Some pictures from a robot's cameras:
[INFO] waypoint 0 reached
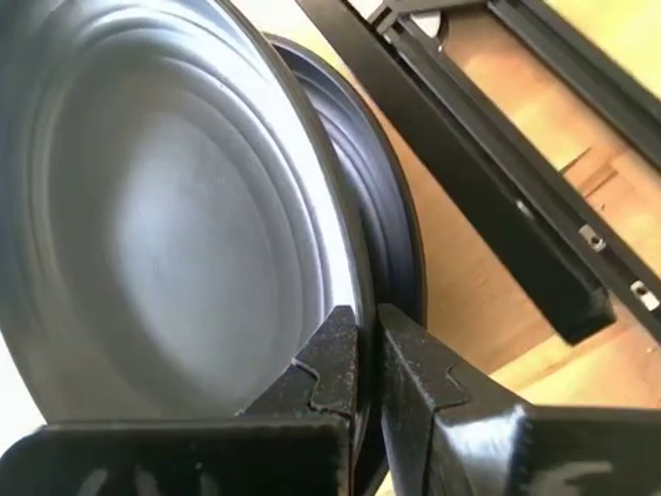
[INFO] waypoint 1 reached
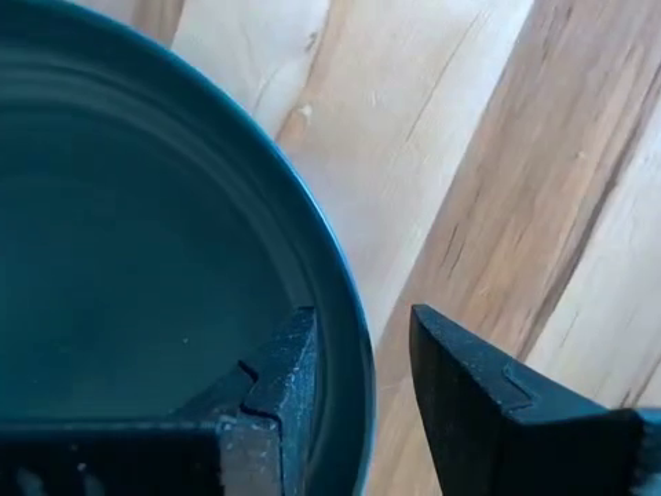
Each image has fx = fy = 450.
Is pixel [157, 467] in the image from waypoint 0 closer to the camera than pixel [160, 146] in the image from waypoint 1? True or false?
True
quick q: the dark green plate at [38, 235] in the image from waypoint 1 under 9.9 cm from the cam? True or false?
False
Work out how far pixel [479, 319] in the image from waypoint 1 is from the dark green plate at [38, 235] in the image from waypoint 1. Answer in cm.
14.3 cm
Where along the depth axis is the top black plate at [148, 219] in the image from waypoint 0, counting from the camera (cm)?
17.4 cm
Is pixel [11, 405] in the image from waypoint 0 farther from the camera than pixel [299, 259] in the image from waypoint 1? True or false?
True
